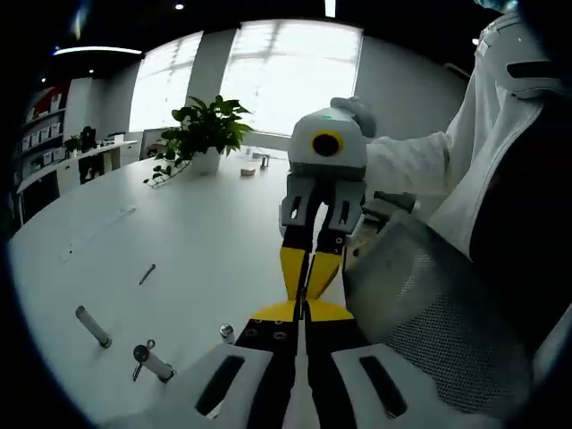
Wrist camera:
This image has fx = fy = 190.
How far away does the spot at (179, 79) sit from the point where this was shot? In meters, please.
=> 2.04
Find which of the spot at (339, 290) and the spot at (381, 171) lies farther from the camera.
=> spot at (339, 290)
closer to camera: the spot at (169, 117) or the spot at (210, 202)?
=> spot at (210, 202)
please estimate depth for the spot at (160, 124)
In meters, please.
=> 2.39
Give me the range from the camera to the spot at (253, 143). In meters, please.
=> 2.34
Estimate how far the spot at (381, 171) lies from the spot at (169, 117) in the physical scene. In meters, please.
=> 3.53
